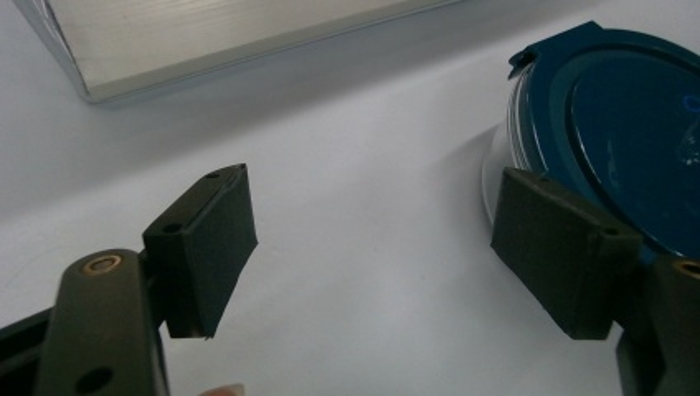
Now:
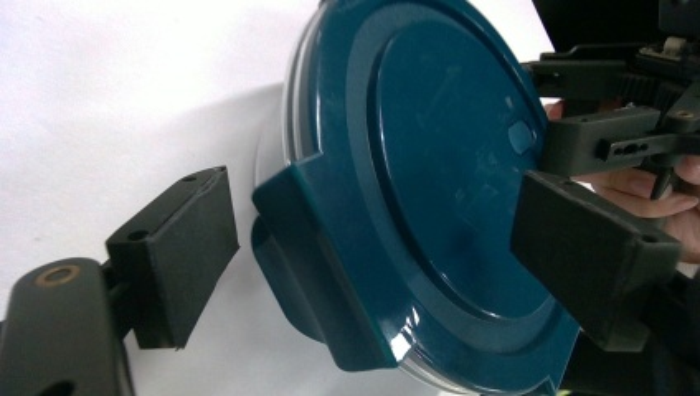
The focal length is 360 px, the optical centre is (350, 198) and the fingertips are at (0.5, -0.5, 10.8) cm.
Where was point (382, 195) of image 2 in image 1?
[595, 193]
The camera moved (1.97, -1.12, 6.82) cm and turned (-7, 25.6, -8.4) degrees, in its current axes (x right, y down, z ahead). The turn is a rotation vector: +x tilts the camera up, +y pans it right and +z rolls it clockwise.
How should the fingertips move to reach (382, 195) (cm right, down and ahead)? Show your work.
Match in image 1: (595, 193)
Lens distortion: small, but the shift is too small to rely on once the turn is undone
Depth by eye ≈ 9.2 cm
Right of the camera = (x − centre x) × depth / focal length = (382 − 350) × 9.2 / 360 = 0.8 cm
Down from the camera = (y − centre y) × depth / focal length = (195 − 198) × 9.2 / 360 = -0.1 cm
Offset = (right, down, depth) − fingertips = (0.8, -0.1, 9.2) − (0.5, -0.5, 10.8) = (0.3, 0.4, -1.6) cm
Would closing now pinch that exact spot? yes
